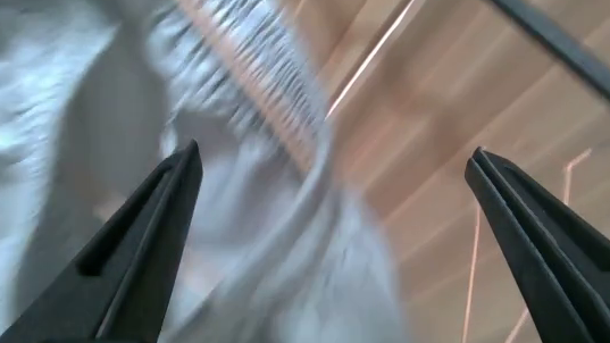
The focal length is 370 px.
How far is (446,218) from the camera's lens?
80.4 cm

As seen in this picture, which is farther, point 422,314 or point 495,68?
point 422,314

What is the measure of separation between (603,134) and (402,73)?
35.2 cm

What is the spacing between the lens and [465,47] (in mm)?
667

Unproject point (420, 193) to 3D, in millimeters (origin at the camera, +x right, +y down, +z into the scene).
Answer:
(257, 49, 819)

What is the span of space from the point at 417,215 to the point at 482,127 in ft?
0.817

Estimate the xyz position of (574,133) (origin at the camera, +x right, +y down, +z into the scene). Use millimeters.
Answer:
(449, -63, 610)

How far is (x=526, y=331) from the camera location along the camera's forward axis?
0.777m

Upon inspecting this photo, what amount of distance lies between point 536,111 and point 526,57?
9.4cm

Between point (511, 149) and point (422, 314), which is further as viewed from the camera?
point (422, 314)

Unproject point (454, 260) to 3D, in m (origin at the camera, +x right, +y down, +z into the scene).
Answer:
(0.335, 0.200, 0.822)

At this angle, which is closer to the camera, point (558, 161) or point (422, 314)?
point (558, 161)

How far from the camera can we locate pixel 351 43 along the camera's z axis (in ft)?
2.547

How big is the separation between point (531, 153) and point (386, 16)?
371mm

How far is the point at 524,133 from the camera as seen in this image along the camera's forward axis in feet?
2.151

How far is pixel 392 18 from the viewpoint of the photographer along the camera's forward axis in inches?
28.07

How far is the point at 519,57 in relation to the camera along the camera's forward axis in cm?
62.0

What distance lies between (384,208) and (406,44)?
0.377 metres

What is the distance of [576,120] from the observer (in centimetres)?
60.3

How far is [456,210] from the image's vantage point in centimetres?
78.5

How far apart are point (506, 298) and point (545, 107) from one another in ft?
1.349
